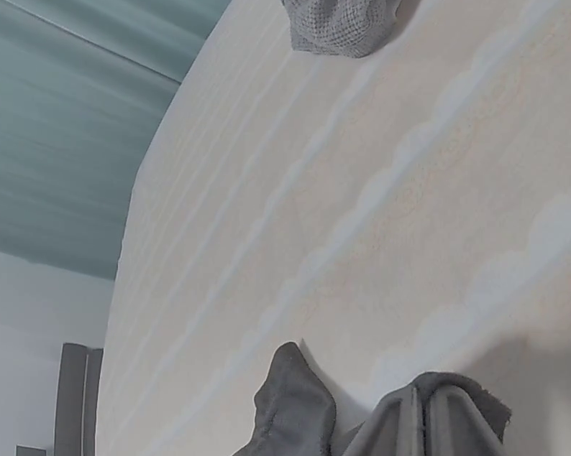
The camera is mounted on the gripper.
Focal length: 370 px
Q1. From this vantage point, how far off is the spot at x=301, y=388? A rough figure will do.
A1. 17 cm

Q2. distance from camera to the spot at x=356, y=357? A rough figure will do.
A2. 16 cm

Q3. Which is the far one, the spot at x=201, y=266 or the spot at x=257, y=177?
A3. The spot at x=201, y=266

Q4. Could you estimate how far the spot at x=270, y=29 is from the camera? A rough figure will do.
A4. 46 cm

